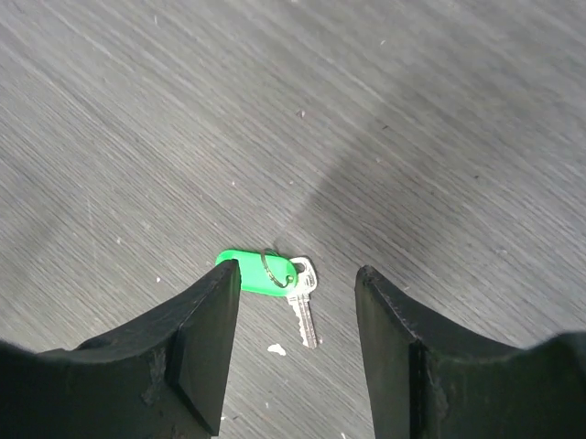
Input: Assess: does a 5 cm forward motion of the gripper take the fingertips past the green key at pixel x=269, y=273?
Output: yes
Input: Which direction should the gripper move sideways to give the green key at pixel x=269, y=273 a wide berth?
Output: right
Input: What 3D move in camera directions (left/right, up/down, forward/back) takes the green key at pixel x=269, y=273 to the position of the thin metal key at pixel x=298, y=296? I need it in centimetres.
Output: right 1.6 cm, then down 1.3 cm, then forward 0.4 cm
